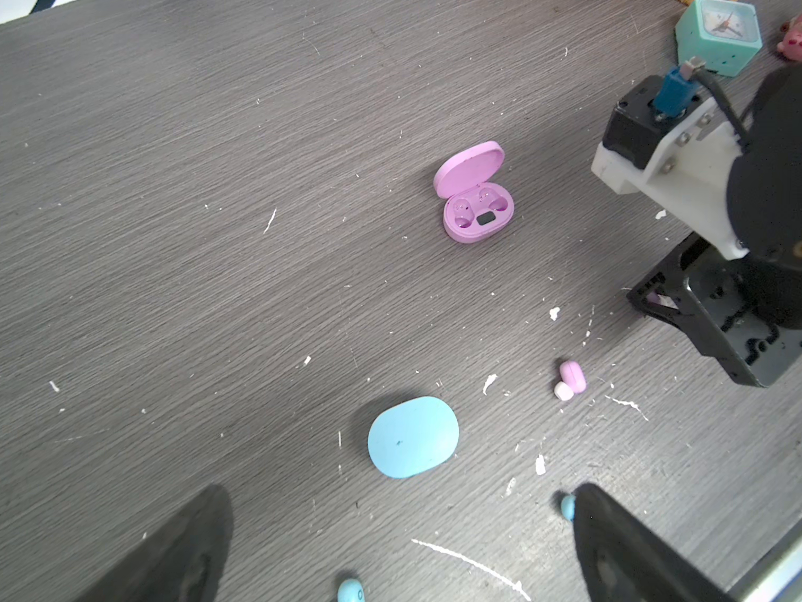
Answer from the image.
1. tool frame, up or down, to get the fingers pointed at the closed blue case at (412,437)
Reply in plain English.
In the gripper frame, the vertical direction toward the closed blue case at (412,437) is down.
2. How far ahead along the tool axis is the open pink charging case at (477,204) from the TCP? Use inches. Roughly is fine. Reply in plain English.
Looking down the gripper's axis, the fingertips are behind the open pink charging case at (477,204) by 9 in.
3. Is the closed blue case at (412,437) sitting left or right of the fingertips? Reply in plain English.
To center on the closed blue case at (412,437), the arm must translate right.
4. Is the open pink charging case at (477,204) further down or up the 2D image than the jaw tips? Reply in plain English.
In the 2D image, the open pink charging case at (477,204) appears further up.
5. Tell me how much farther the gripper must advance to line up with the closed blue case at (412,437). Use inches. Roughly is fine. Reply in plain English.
Along the tool axis, the closed blue case at (412,437) sits beyond the tool tip by 4 in.
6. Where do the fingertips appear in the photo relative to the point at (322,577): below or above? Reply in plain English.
In the photo, the fingertips are above the point at (322,577).
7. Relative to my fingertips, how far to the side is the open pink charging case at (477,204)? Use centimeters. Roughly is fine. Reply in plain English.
With respect to the gripper tips, the lateral displacement of the open pink charging case at (477,204) is 7 cm to the right.
